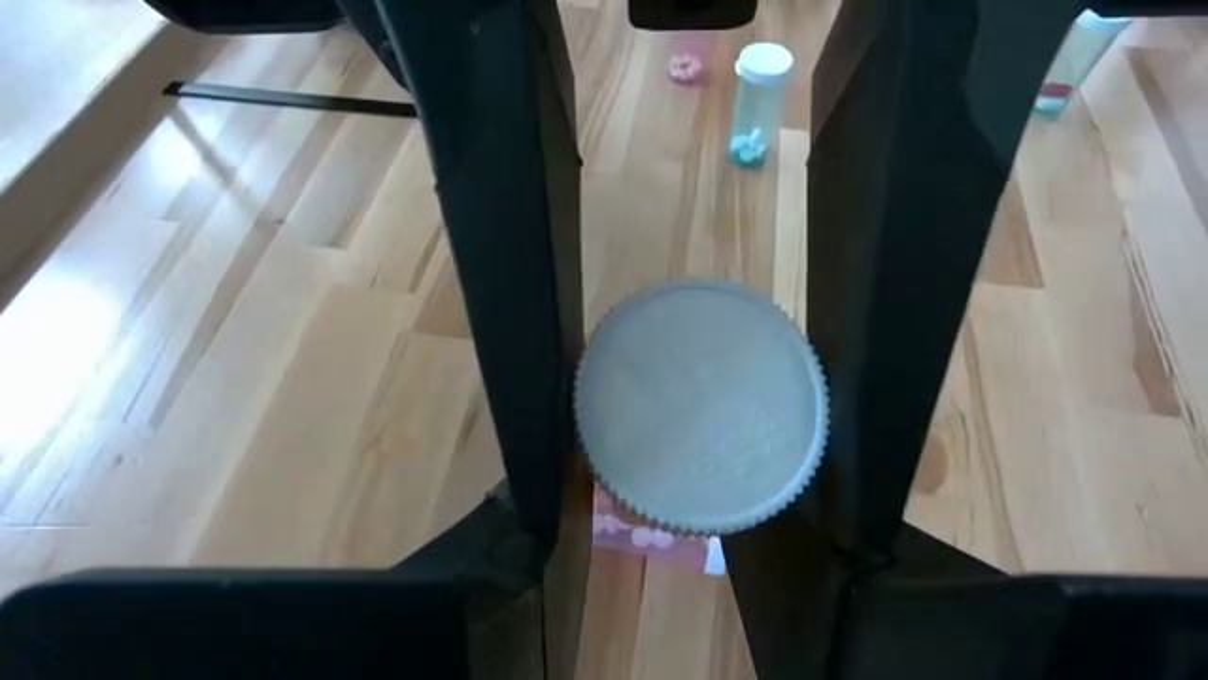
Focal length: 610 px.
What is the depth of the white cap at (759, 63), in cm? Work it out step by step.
Real size ≈ 2.7 cm
Edges: (737, 63), (791, 63)
Size in pixels = 791 − 737 = 54 px
Distance from the camera = focal length × real size / size in pixels = 610 × 2.7 / 54 = 30.5 cm
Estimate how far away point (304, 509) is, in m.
0.252
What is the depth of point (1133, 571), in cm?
23.7
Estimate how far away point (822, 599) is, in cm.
6.5
